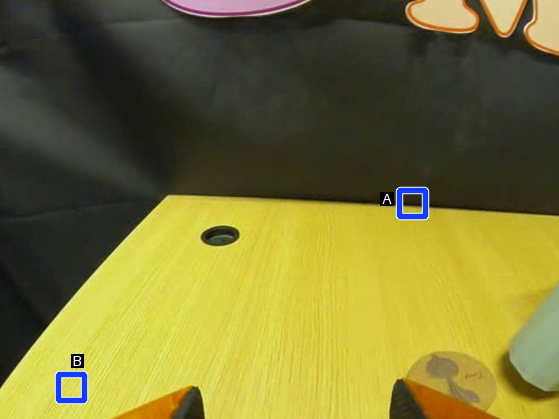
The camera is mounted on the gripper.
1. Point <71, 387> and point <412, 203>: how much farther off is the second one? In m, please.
About 0.345 meters.
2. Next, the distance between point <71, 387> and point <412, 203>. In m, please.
About 0.570 meters.
